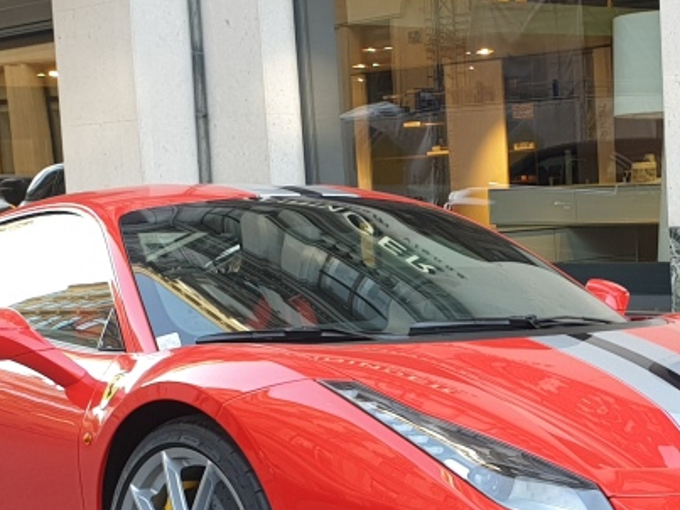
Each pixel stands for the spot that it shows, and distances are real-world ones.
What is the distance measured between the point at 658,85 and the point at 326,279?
7.03 meters

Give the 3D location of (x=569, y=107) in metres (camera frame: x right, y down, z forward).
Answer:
(1.63, -1.06, 11.83)

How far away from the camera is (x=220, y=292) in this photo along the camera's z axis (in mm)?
4442

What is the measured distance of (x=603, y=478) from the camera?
336 centimetres

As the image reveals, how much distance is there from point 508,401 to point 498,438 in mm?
203

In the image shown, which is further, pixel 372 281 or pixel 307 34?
pixel 307 34

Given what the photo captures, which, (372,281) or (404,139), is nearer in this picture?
(372,281)

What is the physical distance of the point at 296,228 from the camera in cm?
481

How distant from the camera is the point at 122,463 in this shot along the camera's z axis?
4.16 meters

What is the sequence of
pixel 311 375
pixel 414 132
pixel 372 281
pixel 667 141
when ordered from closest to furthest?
1. pixel 311 375
2. pixel 372 281
3. pixel 667 141
4. pixel 414 132

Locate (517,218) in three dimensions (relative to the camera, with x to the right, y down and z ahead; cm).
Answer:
(131, -27, 1234)

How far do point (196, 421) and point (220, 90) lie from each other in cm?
1028

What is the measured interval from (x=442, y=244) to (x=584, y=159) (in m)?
6.99

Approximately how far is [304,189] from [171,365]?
1.37m

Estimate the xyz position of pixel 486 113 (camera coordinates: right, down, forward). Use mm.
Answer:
(1104, -1060, 12557)

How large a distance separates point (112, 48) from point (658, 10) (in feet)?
17.3

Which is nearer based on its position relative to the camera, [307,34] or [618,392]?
[618,392]

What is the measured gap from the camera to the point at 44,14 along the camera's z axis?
51.6 ft

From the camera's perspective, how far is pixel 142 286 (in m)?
4.46

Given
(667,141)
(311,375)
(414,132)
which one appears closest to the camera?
(311,375)

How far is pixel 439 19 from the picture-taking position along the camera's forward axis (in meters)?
12.9

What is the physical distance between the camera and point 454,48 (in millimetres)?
12834

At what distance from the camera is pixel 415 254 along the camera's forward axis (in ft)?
15.8
